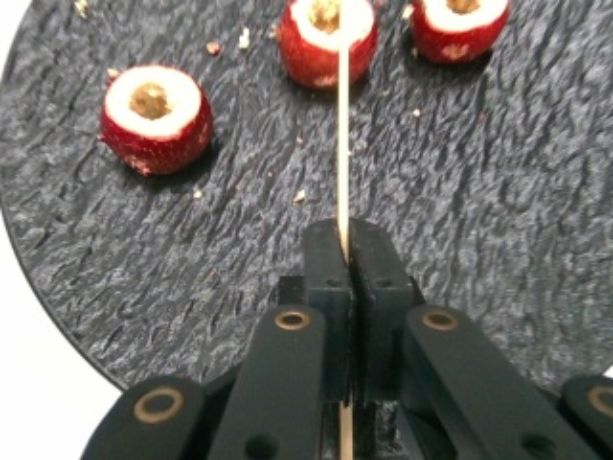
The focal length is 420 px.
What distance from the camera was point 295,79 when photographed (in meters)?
0.135

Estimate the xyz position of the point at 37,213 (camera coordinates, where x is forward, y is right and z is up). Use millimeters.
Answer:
(116, -77, 5)

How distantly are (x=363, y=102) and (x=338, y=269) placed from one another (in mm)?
74

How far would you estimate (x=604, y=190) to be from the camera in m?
0.121

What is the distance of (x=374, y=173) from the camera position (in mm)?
131

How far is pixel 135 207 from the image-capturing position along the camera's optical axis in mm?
124

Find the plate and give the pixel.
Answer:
(514, 192)

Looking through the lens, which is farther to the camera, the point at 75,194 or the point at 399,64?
the point at 399,64

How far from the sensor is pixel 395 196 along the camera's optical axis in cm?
12.9

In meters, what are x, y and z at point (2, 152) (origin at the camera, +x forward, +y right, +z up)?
(0.119, -0.089, 0.023)

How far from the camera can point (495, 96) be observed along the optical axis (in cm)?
13.6

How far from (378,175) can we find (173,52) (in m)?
0.080

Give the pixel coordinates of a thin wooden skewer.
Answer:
[343,144]

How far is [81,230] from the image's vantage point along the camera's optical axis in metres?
0.118

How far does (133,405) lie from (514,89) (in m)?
0.140

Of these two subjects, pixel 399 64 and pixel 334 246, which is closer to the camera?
pixel 334 246

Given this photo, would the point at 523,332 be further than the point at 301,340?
Yes

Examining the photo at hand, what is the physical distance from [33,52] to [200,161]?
63 mm

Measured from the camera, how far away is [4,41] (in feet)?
0.511
